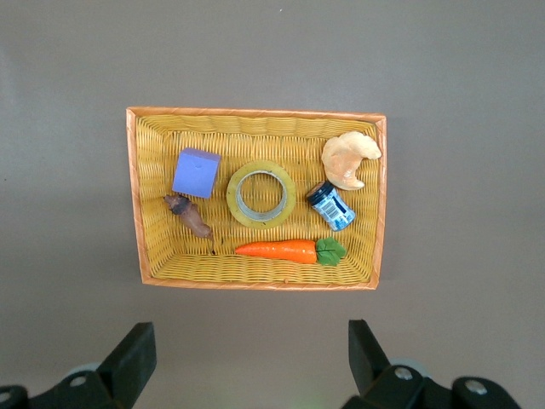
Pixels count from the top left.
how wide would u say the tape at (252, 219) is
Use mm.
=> 109 millimeters
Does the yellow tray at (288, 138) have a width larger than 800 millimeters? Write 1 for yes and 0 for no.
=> 0
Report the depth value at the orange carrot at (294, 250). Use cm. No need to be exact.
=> 57 centimeters
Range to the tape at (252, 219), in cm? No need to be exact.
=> 54 centimeters
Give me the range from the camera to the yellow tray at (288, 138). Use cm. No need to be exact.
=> 56 centimeters
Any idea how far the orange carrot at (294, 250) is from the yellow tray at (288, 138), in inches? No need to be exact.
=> 8 inches
